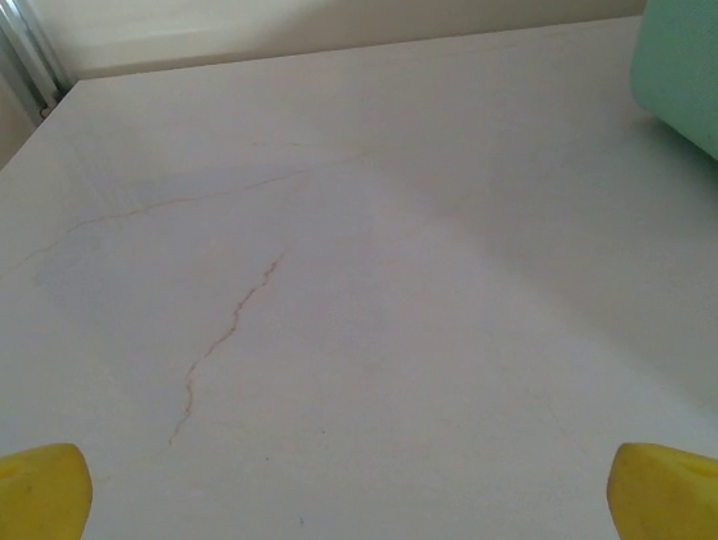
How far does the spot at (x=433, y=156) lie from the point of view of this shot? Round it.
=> Approx. 29 centimeters.
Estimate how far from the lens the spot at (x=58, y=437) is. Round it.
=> Approx. 19 centimeters.
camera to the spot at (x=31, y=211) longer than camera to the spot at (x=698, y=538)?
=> Yes.
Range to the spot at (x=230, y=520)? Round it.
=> Approx. 17 centimeters.
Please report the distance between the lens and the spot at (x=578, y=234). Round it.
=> Approx. 24 centimeters.
